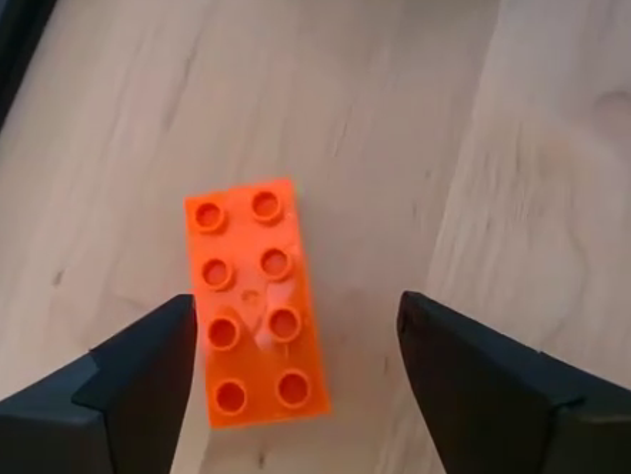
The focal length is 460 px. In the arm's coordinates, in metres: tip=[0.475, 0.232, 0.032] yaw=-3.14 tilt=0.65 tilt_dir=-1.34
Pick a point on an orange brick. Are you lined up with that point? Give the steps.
Orange brick: pixel (254, 307)
Where the gripper would land if it went straight down: (299, 324)
Error right in the picture: about -0.011 m
Error up in the picture: about 0.005 m
Picture right, in the arm's axes = (cos(yaw), sin(yaw)) = (cos(-3.14), sin(-3.14)) = (-1.000, -0.002)
Picture up, in the arm's axes = (-sin(yaw), cos(yaw)) = (0.002, -1.000)
Move = error right * picture right + error up * picture up = -0.011 * (-1.000, -0.002) + 0.005 * (0.002, -1.000) = (0.011, -0.005) m
New position = tip + move = (0.475, 0.232) + (0.011, -0.005) = (0.486, 0.227) m
Length of the move = sqrt(0.011^2 + (-0.005)^2) = 0.012 m
Lined up (within 0.02 m)? 0.012 < 0.02, so yes
